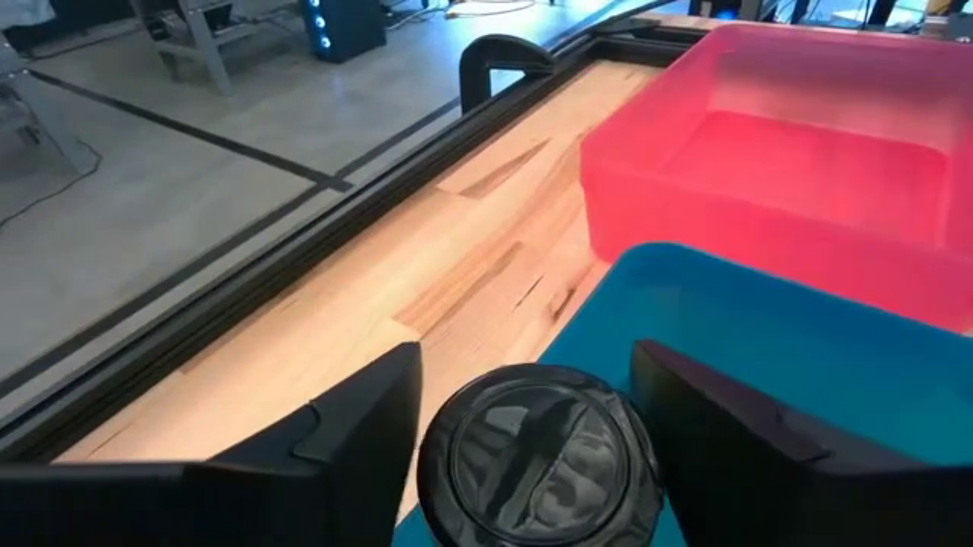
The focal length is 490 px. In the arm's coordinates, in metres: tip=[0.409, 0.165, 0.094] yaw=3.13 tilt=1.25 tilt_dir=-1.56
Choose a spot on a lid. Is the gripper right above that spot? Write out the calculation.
Lid: at (535, 462)
Going straight down, the gripper lands: below the picture
Error right in the picture ≈ -0.002 m
Error up in the picture ≈ -0.028 m (measured parallel to the ground, though from here the point appears above the landing spot)
Picture right, in the arm's axes = (cos(yaw), sin(yaw)) = (cos(3.13), sin(3.13)) = (-1.000, 0.012)
Picture up, in the arm's axes = (-sin(yaw), cos(yaw)) = (-0.012, -1.000)
Move = error right · picture right + error up · picture up = -0.002 · (-1.000, 0.012) + (-0.028) · (-0.012, -1.000) = (0.002, 0.028) m
New position = tip + move = (0.409, 0.165) + (0.002, 0.028) = (0.411, 0.193) m
Length of the move = √(0.002² + 0.028²) = 0.028 m
Lined up (within 0.02 m)? 0.028 ≥ 0.02, so no
